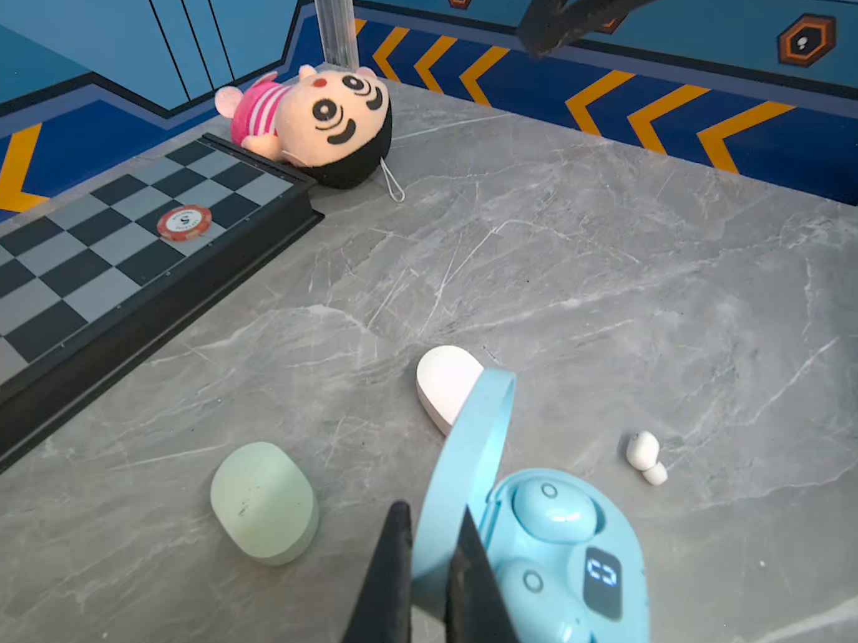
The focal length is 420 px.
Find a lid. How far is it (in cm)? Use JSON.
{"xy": [471, 454], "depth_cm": 8.9}
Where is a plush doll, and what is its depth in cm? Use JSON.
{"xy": [317, 122], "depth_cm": 37.5}
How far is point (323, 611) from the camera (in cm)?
20.1
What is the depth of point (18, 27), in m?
0.391
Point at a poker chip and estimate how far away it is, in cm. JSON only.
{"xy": [184, 223], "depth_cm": 33.3}
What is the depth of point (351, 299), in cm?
33.5
